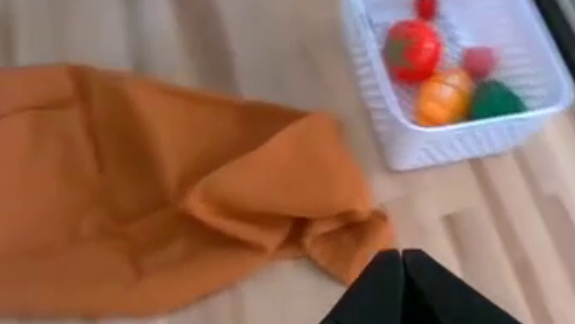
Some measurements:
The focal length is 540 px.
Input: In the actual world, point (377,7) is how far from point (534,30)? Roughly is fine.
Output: About 15 centimeters.
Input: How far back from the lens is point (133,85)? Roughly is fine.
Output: Approximately 43 centimeters.
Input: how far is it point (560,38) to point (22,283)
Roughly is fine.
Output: It's about 51 centimeters.
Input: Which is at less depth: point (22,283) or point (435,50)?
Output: It looks like point (22,283) is nearer.
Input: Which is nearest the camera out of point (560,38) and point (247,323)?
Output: Pretty sure it's point (247,323).
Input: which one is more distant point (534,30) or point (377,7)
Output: Looks like point (377,7).
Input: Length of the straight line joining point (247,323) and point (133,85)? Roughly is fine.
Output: The distance is about 20 centimeters.
